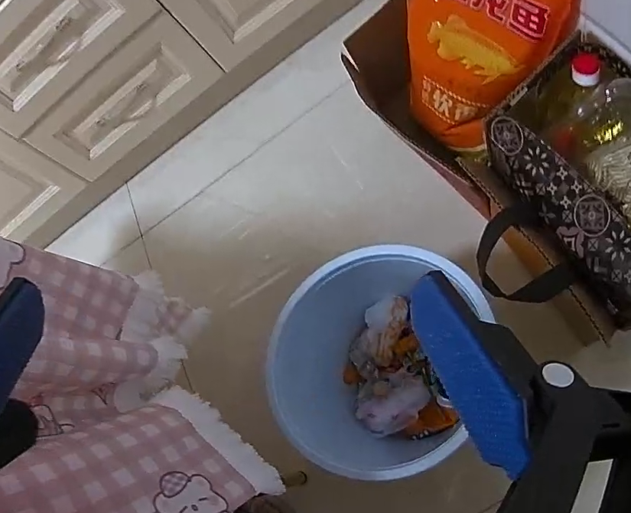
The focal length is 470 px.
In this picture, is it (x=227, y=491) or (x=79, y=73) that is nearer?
(x=227, y=491)

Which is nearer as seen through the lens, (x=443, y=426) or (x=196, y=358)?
(x=443, y=426)

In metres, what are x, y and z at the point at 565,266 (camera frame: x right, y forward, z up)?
(0.242, 0.413, -0.023)

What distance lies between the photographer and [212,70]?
35.56 inches

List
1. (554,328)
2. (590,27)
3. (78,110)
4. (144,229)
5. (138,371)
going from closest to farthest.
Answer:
(138,371), (590,27), (554,328), (78,110), (144,229)

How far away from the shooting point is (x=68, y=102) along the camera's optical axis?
31.22 inches

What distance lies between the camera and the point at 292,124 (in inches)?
36.76

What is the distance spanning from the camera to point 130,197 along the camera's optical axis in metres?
1.05

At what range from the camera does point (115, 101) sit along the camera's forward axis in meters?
0.85

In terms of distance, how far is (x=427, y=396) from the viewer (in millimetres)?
618

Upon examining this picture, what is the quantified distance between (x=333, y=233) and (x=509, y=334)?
74.4 centimetres

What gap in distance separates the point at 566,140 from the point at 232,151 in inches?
27.63

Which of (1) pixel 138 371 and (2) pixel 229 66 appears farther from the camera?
(2) pixel 229 66

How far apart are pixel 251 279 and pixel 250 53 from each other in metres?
0.47

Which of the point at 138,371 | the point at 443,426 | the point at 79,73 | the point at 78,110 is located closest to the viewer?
the point at 138,371

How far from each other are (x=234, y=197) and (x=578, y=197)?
0.69 metres

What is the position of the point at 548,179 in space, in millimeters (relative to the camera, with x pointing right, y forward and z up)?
(231, 423, 62)

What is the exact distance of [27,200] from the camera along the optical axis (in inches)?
37.00

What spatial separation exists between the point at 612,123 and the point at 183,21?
0.74 metres

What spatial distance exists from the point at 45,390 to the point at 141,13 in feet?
2.25

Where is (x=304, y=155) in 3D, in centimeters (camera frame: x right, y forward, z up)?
(-2.0, 90.1, 19.4)

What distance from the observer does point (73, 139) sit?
87.1cm

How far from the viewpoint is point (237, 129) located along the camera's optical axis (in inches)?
38.70
